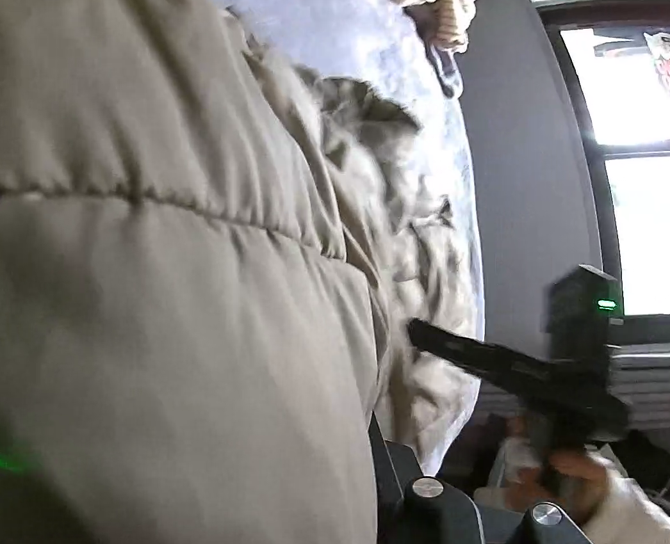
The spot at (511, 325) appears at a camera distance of 117.6 cm.
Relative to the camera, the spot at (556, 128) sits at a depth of 113.6 cm.
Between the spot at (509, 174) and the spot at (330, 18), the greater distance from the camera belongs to the spot at (509, 174).
